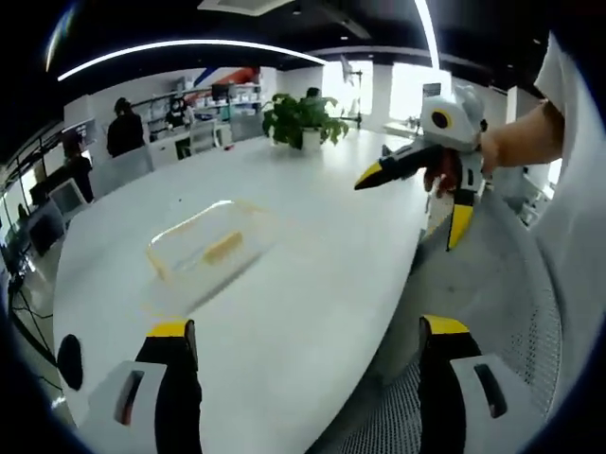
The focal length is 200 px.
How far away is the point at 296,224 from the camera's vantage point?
405 mm

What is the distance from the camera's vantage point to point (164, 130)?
10.666ft

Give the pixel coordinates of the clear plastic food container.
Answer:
(208, 244)

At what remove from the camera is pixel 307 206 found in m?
0.47

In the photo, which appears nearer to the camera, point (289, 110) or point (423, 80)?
point (289, 110)

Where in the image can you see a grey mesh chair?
(492, 303)

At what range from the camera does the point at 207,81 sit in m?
3.71

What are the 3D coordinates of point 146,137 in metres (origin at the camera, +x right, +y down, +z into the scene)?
(-2.402, -1.339, 2.031)

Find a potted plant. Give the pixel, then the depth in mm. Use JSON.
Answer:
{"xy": [303, 119], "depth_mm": 726}

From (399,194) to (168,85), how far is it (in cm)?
522.0

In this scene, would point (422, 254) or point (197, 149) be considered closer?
point (422, 254)

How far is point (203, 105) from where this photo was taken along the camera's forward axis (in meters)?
3.74

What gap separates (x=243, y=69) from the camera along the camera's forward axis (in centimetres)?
419.3

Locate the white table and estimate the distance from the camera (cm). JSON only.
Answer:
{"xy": [312, 285], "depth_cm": 28.1}

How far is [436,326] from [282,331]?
0.18 meters

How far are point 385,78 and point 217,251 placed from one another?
19.518 feet

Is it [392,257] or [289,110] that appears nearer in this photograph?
[392,257]

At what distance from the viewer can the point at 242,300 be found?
0.25 meters

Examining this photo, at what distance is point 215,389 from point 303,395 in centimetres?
9.5

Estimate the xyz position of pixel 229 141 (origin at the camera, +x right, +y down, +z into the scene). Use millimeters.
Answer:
(-1185, -1304, 2681)

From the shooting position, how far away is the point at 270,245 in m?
0.35
